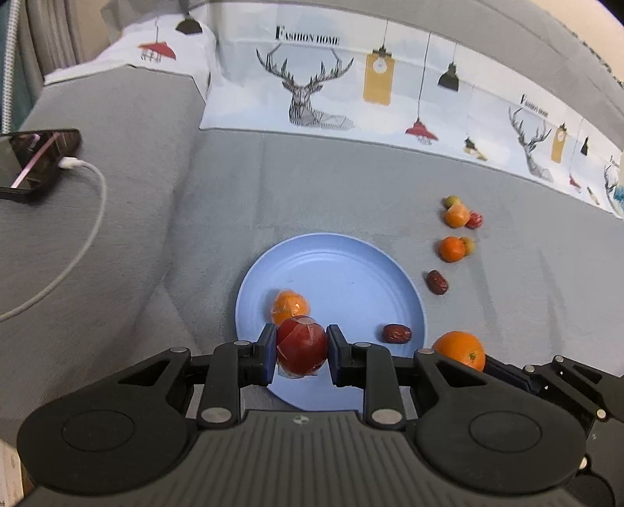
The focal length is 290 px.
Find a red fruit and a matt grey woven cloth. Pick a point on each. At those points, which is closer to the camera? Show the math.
Red fruit: pixel (302, 344), depth ≈ 13.0 cm
Matt grey woven cloth: pixel (320, 183), depth ≈ 41.7 cm
Compare the depths: 13.0 < 41.7
Closer to the camera: red fruit
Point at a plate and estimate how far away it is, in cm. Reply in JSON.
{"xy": [332, 268], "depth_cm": 33.3}
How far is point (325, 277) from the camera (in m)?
0.326
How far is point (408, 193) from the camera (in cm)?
43.5
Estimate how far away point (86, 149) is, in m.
0.192
